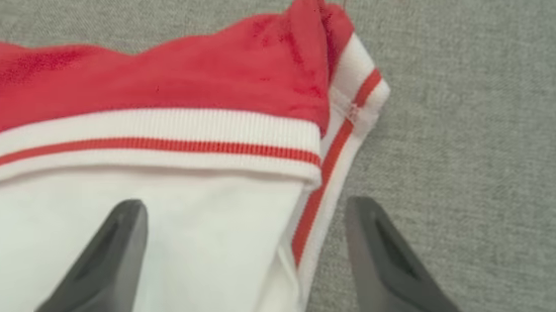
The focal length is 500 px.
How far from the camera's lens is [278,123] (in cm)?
12.2

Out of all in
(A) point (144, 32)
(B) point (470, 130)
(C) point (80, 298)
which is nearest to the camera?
(C) point (80, 298)

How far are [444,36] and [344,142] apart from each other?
0.059 m

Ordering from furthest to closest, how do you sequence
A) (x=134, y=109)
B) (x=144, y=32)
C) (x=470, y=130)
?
1. (x=144, y=32)
2. (x=470, y=130)
3. (x=134, y=109)

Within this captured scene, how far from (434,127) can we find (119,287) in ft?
0.351

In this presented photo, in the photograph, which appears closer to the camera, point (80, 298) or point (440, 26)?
point (80, 298)

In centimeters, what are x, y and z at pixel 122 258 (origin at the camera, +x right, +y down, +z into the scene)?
(-2.7, 1.8, 8.4)

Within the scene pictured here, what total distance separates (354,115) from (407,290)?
0.231 ft

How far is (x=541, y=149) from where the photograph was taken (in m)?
0.150

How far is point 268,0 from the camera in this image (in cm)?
18.3

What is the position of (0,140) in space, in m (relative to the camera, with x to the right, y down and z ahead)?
(-0.073, -0.004, 0.125)

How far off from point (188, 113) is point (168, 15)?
0.229ft

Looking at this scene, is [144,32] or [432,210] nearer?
[432,210]

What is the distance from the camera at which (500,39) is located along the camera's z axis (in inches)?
6.84

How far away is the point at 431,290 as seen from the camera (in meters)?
0.083

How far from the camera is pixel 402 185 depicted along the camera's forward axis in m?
0.144

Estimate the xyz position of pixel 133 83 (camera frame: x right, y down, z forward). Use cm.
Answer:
(-3.9, -2.0, 13.3)

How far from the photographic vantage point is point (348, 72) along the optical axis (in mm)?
139

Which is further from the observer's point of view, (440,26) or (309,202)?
(440,26)

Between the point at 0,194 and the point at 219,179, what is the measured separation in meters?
0.056

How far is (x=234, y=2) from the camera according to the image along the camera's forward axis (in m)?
0.182

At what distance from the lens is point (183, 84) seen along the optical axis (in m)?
0.130
